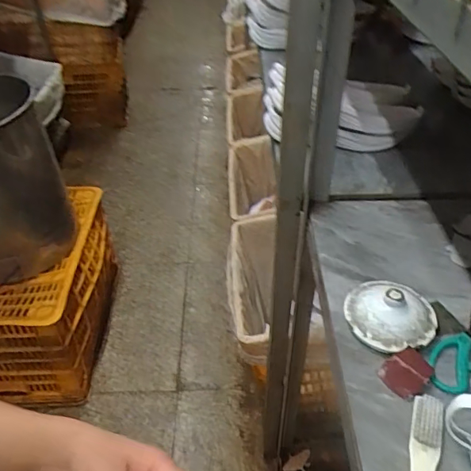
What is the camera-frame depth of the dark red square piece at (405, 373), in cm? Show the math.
Opposite edges: (392, 354), (422, 393)
True size across the view: about 5.3 cm
Apparent size = sqrt((422 - 392)^2 + (393 - 354)^2) = 49 px
Focal length: about 470 px
Distance = focal length * true size / apparent size = 470 * 5.3 / 49 = 50.8 cm
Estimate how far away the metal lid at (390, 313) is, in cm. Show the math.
Opposite edges: (344, 317), (436, 317)
True size across the view: about 10.8 cm
Apparent size = 436 - 344 = 92 px
Distance = focal length * true size / apparent size = 470 * 10.8 / 92 = 55.2 cm
